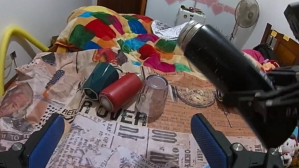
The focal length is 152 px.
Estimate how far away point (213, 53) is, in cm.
16.4
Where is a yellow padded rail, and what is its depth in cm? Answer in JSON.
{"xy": [4, 51], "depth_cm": 88.7}
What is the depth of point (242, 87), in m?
0.14
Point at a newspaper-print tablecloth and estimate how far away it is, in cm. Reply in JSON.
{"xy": [127, 147], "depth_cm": 28.8}
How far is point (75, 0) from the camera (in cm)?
204.0
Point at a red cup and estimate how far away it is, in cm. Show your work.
Location: (121, 91)
Edges: (102, 105), (140, 78)
Apparent size = sqrt((140 - 102)^2 + (105 - 78)^2) = 47 px
True size ≈ 11.9 cm
Distance from the camera = focal length * true size / apparent size = 152 * 11.9 / 47 = 38.5 cm
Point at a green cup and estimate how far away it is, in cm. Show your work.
Location: (100, 83)
Edges: (88, 97), (112, 65)
Apparent size = sqrt((112 - 88)^2 + (97 - 65)^2) = 40 px
True size ≈ 10.5 cm
Distance from the camera = focal length * true size / apparent size = 152 * 10.5 / 40 = 39.9 cm
